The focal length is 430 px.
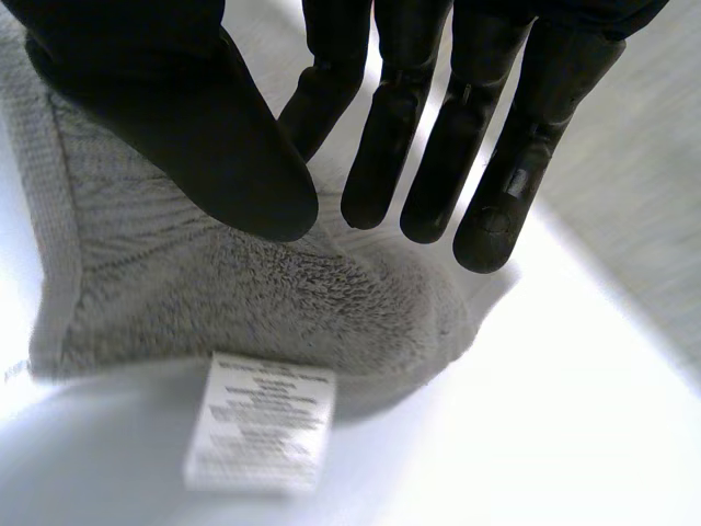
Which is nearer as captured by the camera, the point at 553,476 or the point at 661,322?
the point at 553,476

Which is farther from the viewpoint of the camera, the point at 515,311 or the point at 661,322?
the point at 661,322

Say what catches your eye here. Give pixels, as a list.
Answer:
- white label (264,421)

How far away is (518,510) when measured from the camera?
0.255m

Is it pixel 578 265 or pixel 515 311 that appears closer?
pixel 515 311

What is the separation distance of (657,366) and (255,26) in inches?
25.25

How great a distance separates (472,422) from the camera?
27.7cm

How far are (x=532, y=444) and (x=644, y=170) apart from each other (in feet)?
1.337

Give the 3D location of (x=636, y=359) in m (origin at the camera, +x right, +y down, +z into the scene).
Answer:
(0.346, 0.120, 0.510)

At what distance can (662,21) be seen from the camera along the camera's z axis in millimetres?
479

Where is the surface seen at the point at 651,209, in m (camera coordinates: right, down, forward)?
(0.380, -0.062, 0.533)

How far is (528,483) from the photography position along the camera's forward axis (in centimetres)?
27.1

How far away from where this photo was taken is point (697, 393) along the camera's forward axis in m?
0.555

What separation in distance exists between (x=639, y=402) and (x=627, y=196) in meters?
0.257

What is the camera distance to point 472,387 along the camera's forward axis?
30.1cm

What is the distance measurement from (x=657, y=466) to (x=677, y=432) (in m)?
0.097

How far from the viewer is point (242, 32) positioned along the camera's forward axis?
18.73 inches

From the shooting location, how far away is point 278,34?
1.674ft
